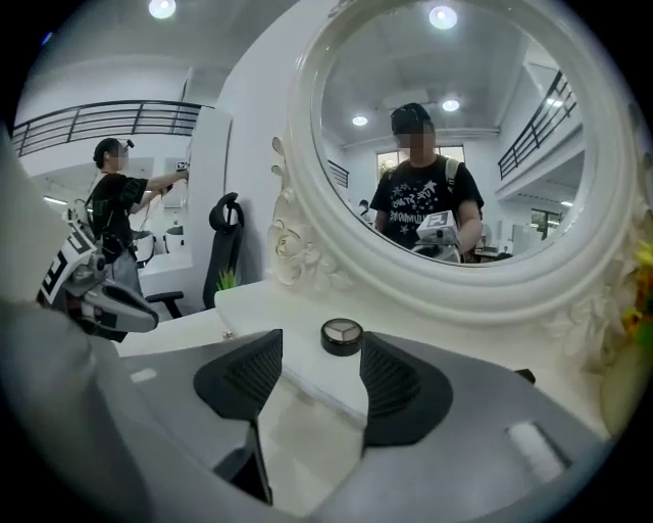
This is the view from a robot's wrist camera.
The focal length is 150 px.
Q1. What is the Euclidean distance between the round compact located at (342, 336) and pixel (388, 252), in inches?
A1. Estimated: 4.1 inches.

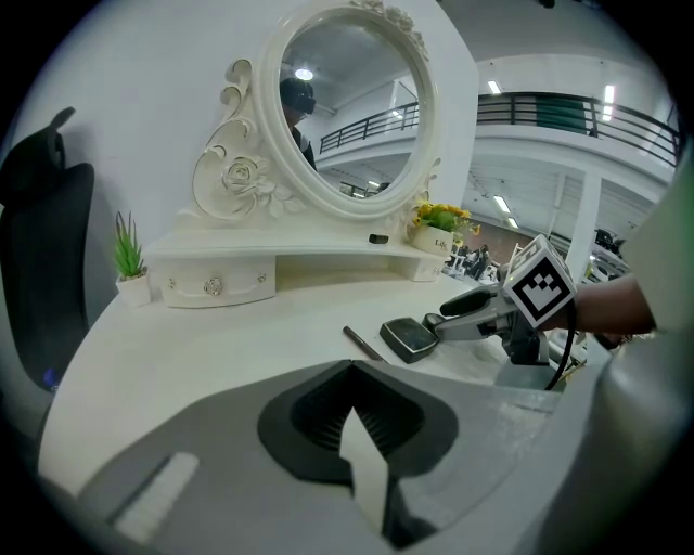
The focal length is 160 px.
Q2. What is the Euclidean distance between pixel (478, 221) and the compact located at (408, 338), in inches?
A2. Estimated: 203.2 inches.

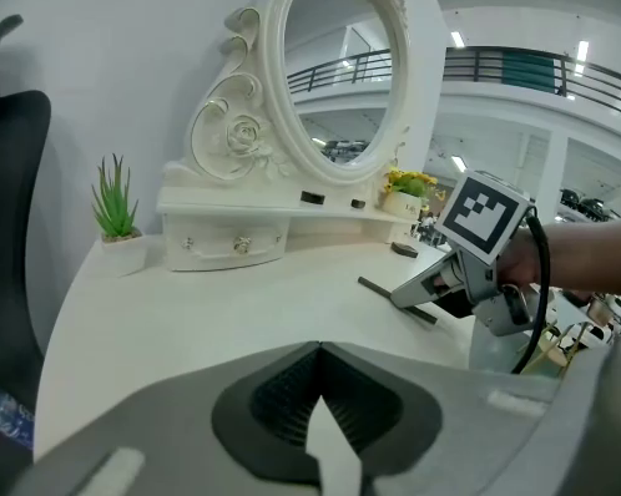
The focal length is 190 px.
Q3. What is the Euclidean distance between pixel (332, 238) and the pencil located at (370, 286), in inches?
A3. Estimated: 9.1 inches.

